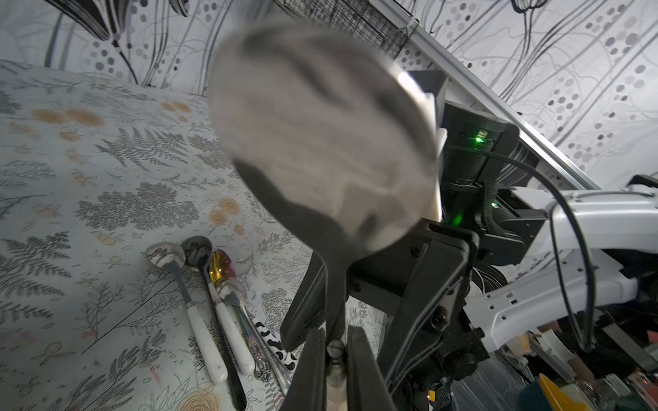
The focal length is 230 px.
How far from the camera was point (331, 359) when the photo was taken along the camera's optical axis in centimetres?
8.3

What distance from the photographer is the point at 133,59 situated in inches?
18.58

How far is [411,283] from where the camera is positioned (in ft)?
0.39

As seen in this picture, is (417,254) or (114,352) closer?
(417,254)

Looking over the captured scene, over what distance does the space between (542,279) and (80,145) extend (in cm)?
67.2

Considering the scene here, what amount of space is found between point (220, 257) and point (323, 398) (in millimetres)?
296

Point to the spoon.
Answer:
[320, 141]

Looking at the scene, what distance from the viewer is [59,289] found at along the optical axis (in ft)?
0.70

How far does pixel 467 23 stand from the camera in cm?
52.1

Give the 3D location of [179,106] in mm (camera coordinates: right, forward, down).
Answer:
(-361, 543, -220)

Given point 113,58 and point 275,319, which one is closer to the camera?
point 275,319

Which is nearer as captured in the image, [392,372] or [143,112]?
[392,372]

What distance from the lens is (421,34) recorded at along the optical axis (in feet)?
1.70

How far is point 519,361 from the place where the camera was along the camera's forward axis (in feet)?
2.38

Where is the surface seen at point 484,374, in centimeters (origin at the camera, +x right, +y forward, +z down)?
(36.2, 55.3, 37.7)

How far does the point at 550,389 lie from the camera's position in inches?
21.90

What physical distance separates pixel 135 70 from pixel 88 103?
15.9cm
